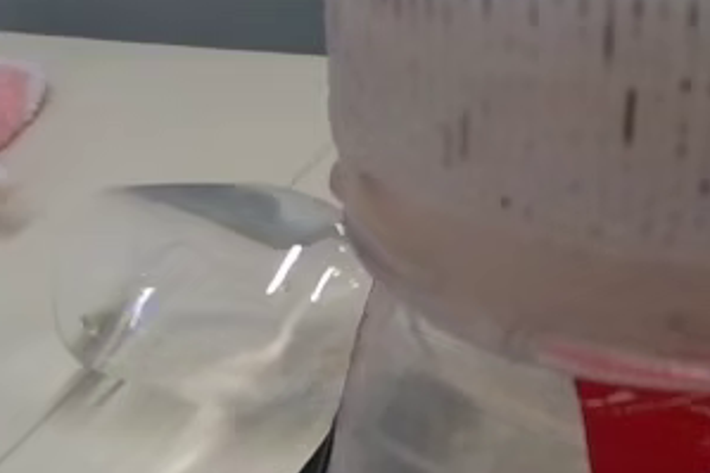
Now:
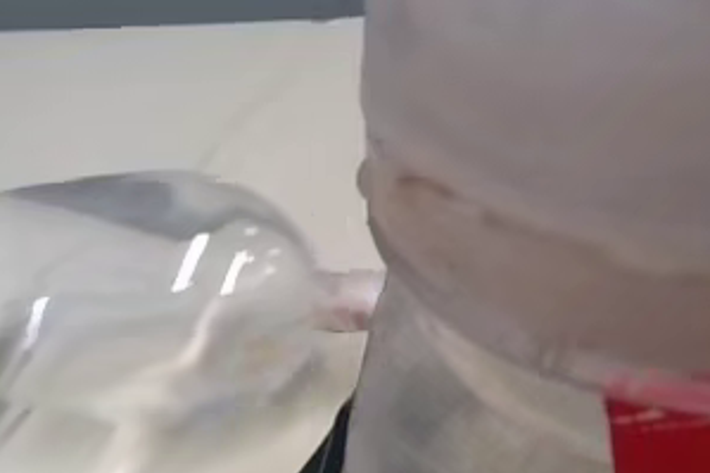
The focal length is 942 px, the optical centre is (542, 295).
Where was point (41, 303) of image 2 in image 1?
[148, 289]
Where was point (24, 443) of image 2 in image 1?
[113, 414]
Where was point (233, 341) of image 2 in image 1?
[313, 344]
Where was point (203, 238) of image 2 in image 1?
[297, 249]
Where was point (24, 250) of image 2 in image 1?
[140, 240]
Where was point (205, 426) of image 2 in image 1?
[275, 420]
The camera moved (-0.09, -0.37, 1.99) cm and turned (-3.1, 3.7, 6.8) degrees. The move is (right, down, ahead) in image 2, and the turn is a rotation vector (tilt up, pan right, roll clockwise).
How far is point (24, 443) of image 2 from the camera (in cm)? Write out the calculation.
Match in image 1: (113, 414)
Lens distortion: too large to triangulate
Estimated depth ≈ 26.9 cm
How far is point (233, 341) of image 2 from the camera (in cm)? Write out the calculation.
Match in image 1: (313, 344)
Lens distortion: small
Without the rotation = (313, 344) rotated by (3.1, -3.7, -6.8) degrees = (253, 324)
Parallax in x = 253 − 233 = 20 px
Pixels from centre = 253 − 542 = -289 px
Depth = (focal length × move right − pixels from centre × move ahead) ÷ parallax = (942 × (-0.09) − (-289) × 1.99) ÷ 20 = (-84.78 − (-575.11)) ÷ 20 = 490.33 ÷ 20 = 24.5 cm
